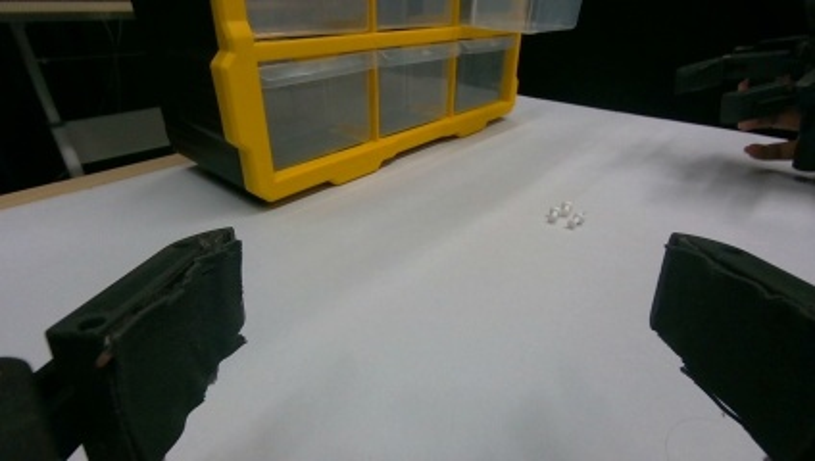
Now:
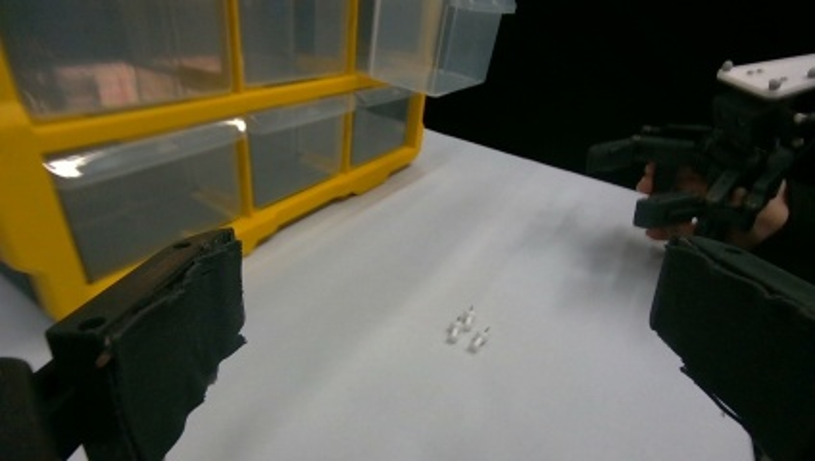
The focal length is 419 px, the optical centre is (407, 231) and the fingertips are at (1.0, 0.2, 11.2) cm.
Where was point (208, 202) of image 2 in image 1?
[342, 133]
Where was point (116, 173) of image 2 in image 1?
[296, 82]
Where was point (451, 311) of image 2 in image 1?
[550, 205]
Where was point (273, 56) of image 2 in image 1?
[394, 10]
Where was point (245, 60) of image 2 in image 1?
[377, 7]
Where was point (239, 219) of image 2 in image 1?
[368, 142]
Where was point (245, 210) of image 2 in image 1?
[373, 134]
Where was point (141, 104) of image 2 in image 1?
[311, 35]
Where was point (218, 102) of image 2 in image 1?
[359, 37]
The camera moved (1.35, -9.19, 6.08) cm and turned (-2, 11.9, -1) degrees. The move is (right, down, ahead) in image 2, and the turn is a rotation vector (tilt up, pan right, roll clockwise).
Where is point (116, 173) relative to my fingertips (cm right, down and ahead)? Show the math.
In image 1: (296, 82)
Lens distortion: small
With the camera's turn undone = (296, 82) rotated by (2, -11.9, 1) degrees = (197, 49)
Shift in y = 49 − 173 = -124 px
Pixels from centre = 49 − 231 = -182 px
Depth = (focal length × move down − pixels from centre × move ahead) / shift = (419 × (-9.19) − (-182) × 6.08) / (-124) = (-3850.61 − (-1106.56)) / (-124) = -2744.05 / (-124) = 22.1 cm
Right of the camera ≈ -15.6 cm
Down from the camera ≈ -3.1 cm
Offset = (right, down, depth) − fingertips = (-15.6, -3.1, 22.1) − (1.0, 0.2, 11.2) = (-16.6, -3.3, 10.9) cm
If I closed now, would that point be between the fingertips? no
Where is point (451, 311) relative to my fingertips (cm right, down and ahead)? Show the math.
In image 1: (550, 205)
Lens distortion: small
With the camera's turn undone = (550, 205) rotated by (2, -11.9, 1) degrees = (459, 193)
Shift in y = 193 − 311 = -118 px
Pixels from centre = 193 − 231 = -38 px
Depth = (focal length × move down − pixels from centre × move ahead) / shift = (419 × (-9.19) − (-38) × 6.08) / (-118) = (-3850.61 − (-231.04)) / (-118) = -3619.57 / (-118) = 30.7 cm
Right of the camera = (x − centre x) × depth / focal length = (451 − 407) × 30.7 / 419 = 3.2 cm
Down from the camera = (y − centre y) × depth / focal length = (311 − 231) × 30.7 / 419 = 5.9 cm
Offset = (right, down, depth) − fingertips = (3.2, 5.9, 30.7) − (1.0, 0.2, 11.2) = (2.2, 5.7, 19.5) cm
If I closed now, would that point be between the fingertips? no
